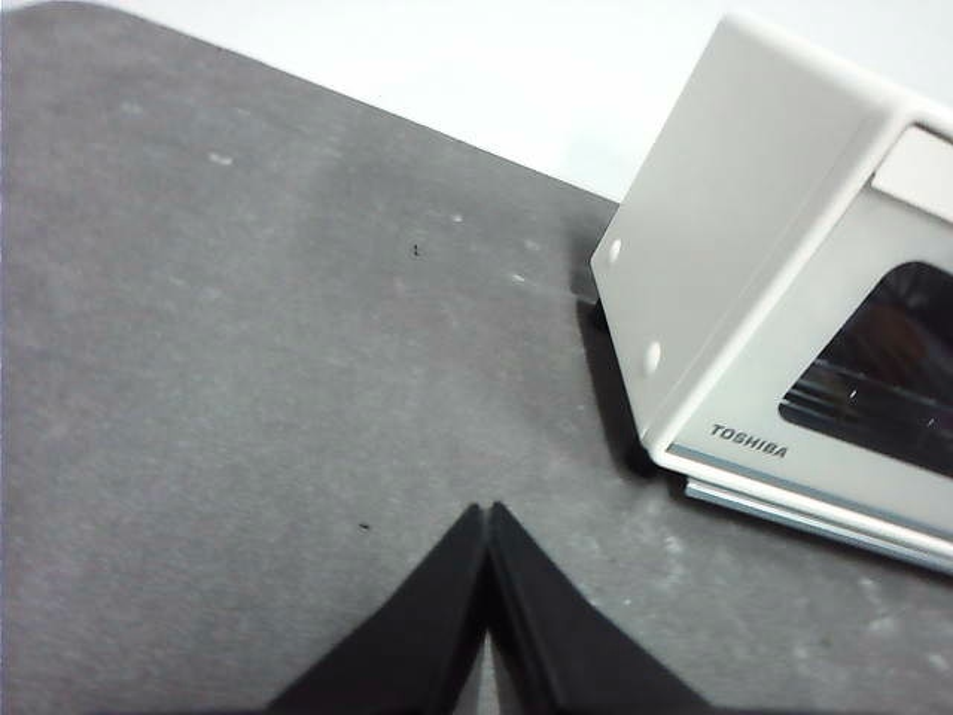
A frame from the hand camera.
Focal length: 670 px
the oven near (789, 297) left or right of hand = right
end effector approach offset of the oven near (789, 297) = 6.5 inches
